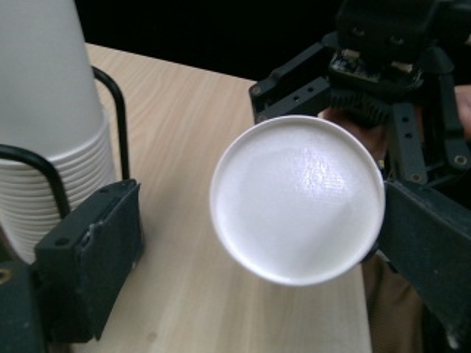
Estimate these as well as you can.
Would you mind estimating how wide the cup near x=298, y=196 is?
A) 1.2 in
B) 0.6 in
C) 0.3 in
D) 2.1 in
D)
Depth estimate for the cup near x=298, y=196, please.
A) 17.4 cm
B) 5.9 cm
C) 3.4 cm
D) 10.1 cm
D)
